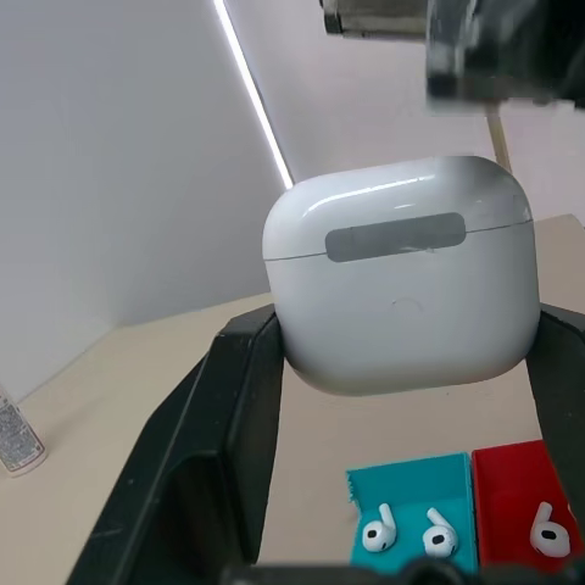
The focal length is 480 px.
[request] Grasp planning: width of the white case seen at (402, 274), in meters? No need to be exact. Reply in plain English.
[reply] From the image, the width of the white case seen at (402, 274) is estimated at 0.05 meters.
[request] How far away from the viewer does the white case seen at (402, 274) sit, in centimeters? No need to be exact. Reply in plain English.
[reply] The distance from the camera to the white case seen at (402, 274) is 8 centimeters.
